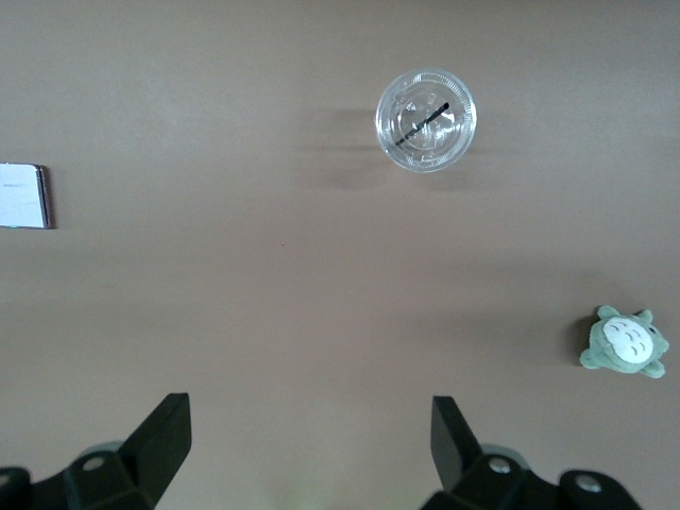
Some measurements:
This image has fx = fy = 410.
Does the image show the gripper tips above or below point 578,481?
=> Above.
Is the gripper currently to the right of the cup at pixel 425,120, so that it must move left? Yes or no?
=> No.
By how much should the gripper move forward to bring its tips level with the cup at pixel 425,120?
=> About 26.2 centimetres.
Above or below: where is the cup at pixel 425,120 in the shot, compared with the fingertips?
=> Above.
